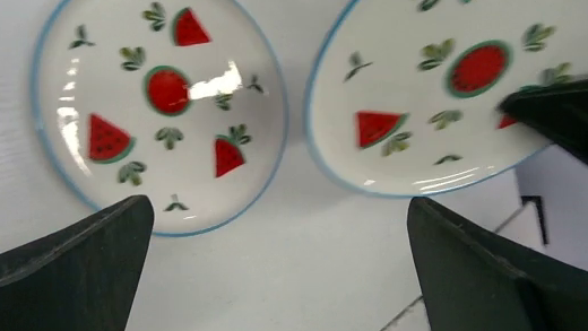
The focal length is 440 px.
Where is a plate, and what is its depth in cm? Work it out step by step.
Location: (158, 90)
Edges: (37, 46), (282, 149)
Span in the image = √((282 - 37)² + (149 - 46)²) = 266 px
Real span ≈ 21.0 cm
Distance = focal length × real span / span in the image = 440 × 21.0 / 266 = 34.7 cm
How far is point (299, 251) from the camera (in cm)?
42.1
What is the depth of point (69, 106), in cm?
29.5
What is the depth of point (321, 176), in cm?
45.0
